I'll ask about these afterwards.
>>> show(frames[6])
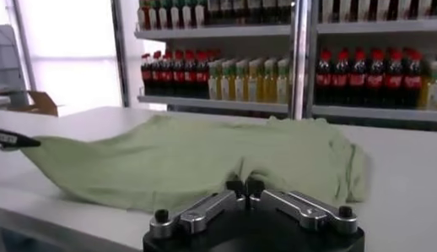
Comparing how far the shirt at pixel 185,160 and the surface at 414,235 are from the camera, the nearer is the surface at 414,235.
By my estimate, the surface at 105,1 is 2.393 metres from the camera.
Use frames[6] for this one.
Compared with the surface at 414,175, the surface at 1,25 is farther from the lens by 2.401 metres.
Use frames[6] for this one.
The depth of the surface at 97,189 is 0.433 metres.
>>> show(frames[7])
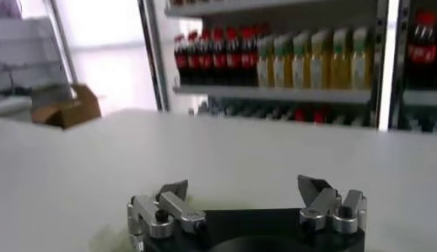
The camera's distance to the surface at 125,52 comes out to 2.480 metres.
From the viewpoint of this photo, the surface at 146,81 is 2.496 metres away.
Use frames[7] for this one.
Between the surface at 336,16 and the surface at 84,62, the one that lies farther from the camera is the surface at 84,62.
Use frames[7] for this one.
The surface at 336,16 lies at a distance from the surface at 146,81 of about 1.872 metres.
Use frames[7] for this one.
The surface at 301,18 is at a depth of 0.998 metres.
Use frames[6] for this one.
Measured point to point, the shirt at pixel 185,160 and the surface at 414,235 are 0.378 metres apart.
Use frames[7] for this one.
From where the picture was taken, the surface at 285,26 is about 1.040 metres away.
